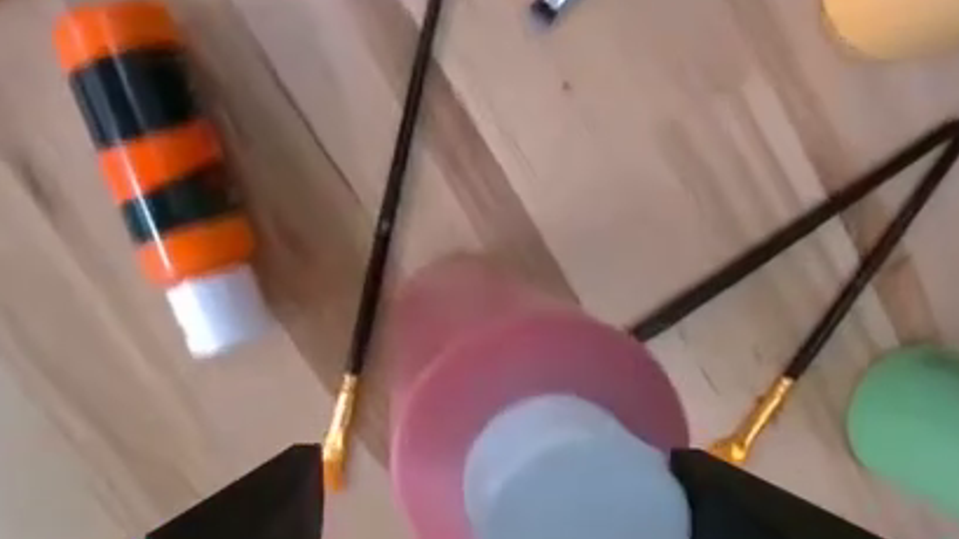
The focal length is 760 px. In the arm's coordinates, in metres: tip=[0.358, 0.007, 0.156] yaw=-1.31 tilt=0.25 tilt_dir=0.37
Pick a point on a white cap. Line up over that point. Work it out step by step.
White cap: at (573, 512)
Going straight down, the gripper lands at: (501, 497)
Error right in the picture ≈ 0.008 m
Error up in the picture ≈ 0.002 m
Picture right, in the arm's axes = (cos(yaw), sin(yaw)) = (cos(-1.31), sin(-1.31)) = (0.258, -0.966)
Picture up, in the arm's axes = (-sin(yaw), cos(yaw)) = (0.966, 0.258)
Move = error right × picture right + error up × picture up = 0.008 × (0.258, -0.966) + 0.002 × (0.966, 0.258) = (0.004, -0.007) m
Goal = tip + move = (0.358, 0.007) + (0.004, -0.007) = (0.362, 0.000) m
Length of the move = √(0.004² + (-0.007)²) = 0.008 m
Lined up already (within 0.02 m)? 0.008 < 0.02, so yes
